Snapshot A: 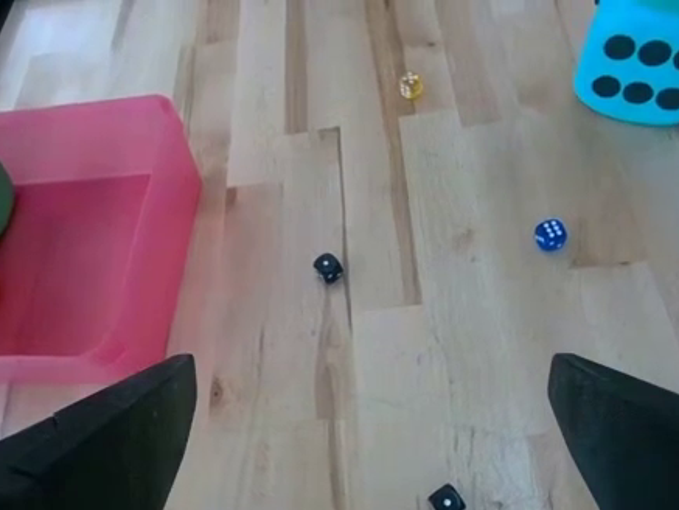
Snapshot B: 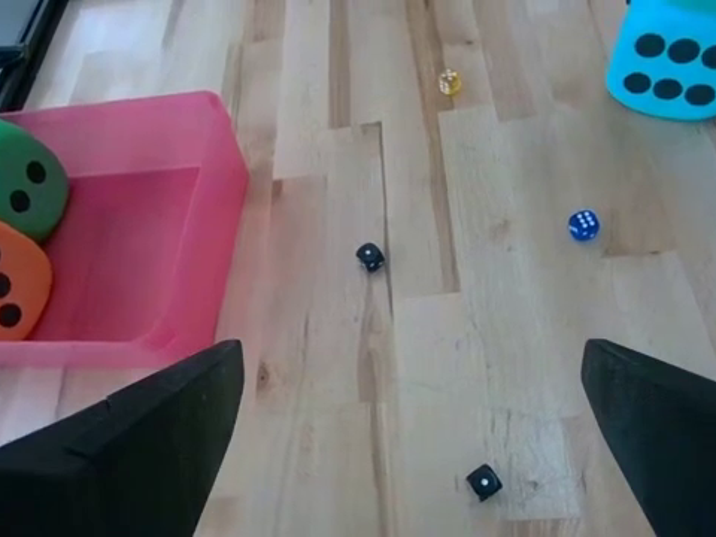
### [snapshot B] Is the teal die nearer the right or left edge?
right

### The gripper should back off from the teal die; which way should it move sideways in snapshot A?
left

